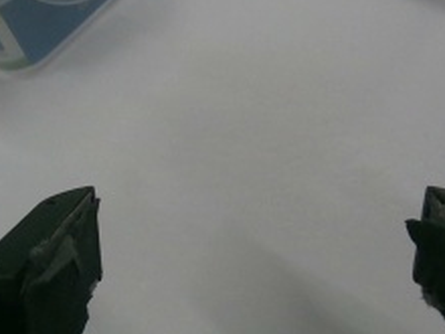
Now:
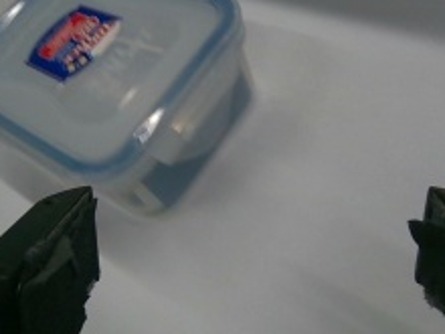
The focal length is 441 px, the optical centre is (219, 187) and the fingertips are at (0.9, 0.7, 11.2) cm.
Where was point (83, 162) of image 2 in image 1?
out of view
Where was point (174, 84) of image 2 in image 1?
out of view
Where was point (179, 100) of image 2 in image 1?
out of view
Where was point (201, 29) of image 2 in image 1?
out of view
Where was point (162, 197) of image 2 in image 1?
[26, 48]
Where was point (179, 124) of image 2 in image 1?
out of view
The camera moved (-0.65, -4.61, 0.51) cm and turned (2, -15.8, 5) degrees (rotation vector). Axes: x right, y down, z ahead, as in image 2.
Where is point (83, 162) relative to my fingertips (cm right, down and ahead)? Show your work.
Same point in image 1: out of view, so can't triangulate
Estimated depth ≈ 14.9 cm
Right of the camera = (x - centre x) * depth / focal length = (83 - 219) * 14.9 / 441 = -4.6 cm
Down from the camera = (y - centre y) * depth / focal length = (162 - 187) * 14.9 / 441 = -0.8 cm
Offset = (right, down, depth) - fingertips = (-4.6, -0.8, 14.9) - (0.9, 0.7, 11.2) = (-5.5, -1.5, 3.7) cm
Between the fingers? no
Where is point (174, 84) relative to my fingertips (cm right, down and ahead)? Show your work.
Same point in image 1: out of view, so can't triangulate
Estimated depth ≈ 15.4 cm
Right of the camera = (x - centre x) * depth / focal length = (174 - 219) * 15.4 / 441 = -1.6 cm
Down from the camera = (y - centre y) * depth / focal length = (84 - 187) * 15.4 / 441 = -3.6 cm
Offset = (right, down, depth) - fingertips = (-1.6, -3.6, 15.4) - (0.9, 0.7, 11.2) = (-2.5, -4.3, 4.2) cm
Between the fingers? no
